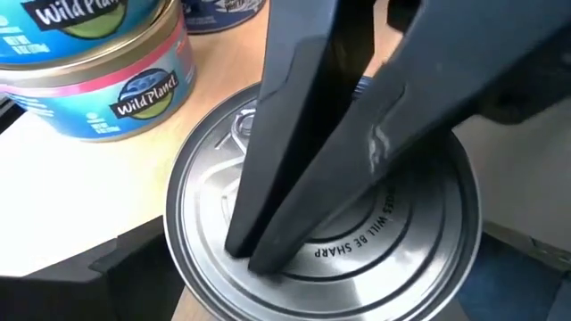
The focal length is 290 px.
the silver tin at (330,232) or the blue-labelled tin at (98,71) farther away:
the blue-labelled tin
point (385,195) or point (153,155) nearer camera:
point (385,195)
point (52,68) range from camera:
4 in
